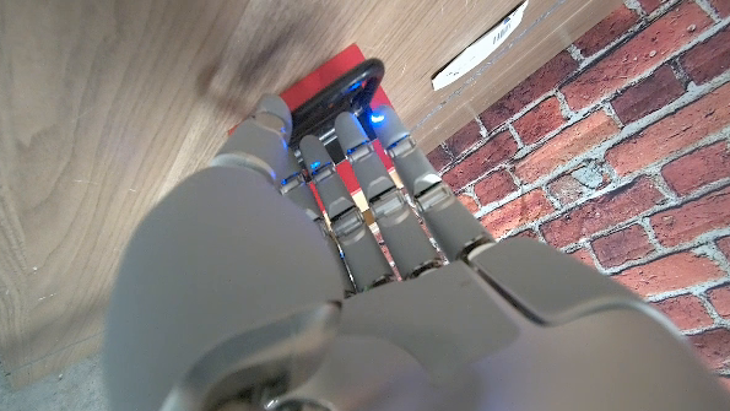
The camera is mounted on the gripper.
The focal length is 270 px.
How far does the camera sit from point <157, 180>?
20.3 cm
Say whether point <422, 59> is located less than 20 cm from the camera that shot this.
no
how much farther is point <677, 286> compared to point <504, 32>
19.4 cm
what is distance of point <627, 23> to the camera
52.4 cm
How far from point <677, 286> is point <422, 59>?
65.9 cm
